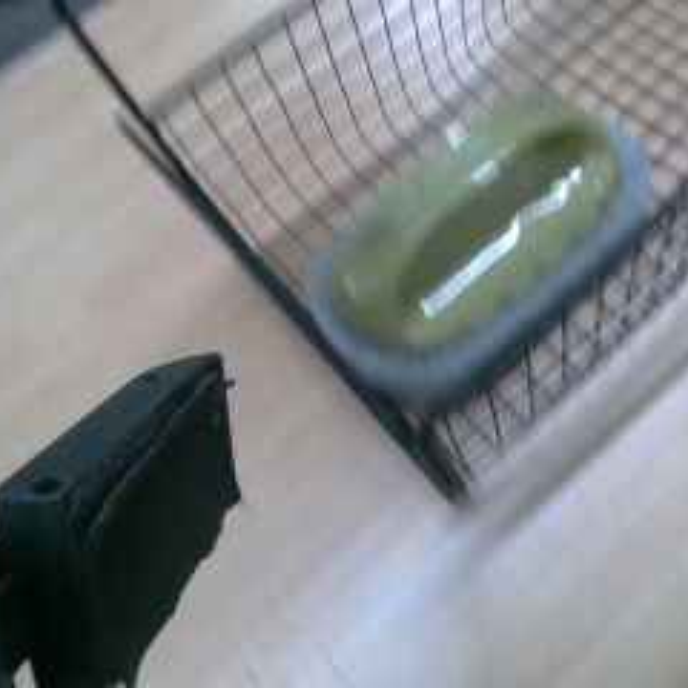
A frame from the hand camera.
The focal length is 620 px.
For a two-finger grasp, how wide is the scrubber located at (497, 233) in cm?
6.6
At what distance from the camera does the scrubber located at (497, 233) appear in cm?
20.7
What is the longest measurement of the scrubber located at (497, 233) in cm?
12.7
